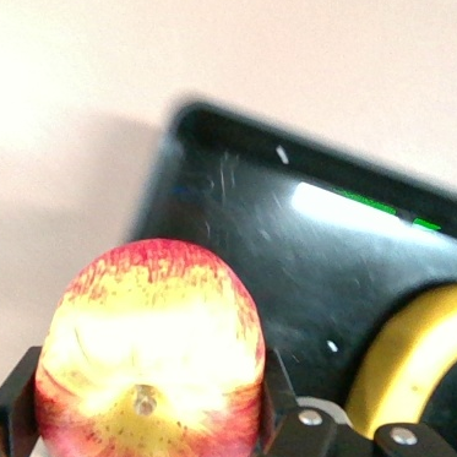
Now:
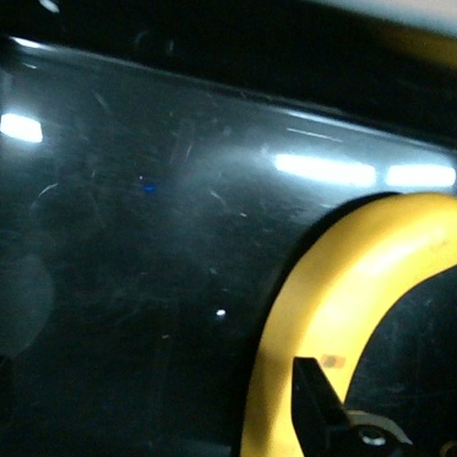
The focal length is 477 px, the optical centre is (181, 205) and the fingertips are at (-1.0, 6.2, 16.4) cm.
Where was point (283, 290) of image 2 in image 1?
[382, 337]
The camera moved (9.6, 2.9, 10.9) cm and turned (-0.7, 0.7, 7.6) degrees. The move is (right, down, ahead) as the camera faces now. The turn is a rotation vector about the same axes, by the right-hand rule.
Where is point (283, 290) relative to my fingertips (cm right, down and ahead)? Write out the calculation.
Match in image 1: (382, 337)
Lens distortion: small
With the camera's turn undone = (382, 337) rotated by (0.7, -0.7, -7.6) degrees = (390, 303)
Disparity in x = 390 - 283 = 107 px
Pixels from centre = 390 - 181 = 209 px
Depth = (focal length × move right - pixels from centre × move ahead) / disparity = (477 × 9.6 - 209 × 10.9) / 107 = (4579.2 - 2278.1) / 107 = 2301.1 / 107 = 21.5 cm
Right of the camera = (x - centre x) × depth / focal length = (283 - 181) × 21.5 / 477 = 4.6 cm
Down from the camera = (y - centre y) × depth / focal length = (290 - 205) × 21.5 / 477 = 3.8 cm
Offset = (right, down, depth) - fingertips = (4.6, 3.8, 21.5) - (-1.0, 6.2, 16.4) = (5.6, -2.4, 5.1) cm
If I closed now, would that point be between the fingertips? no
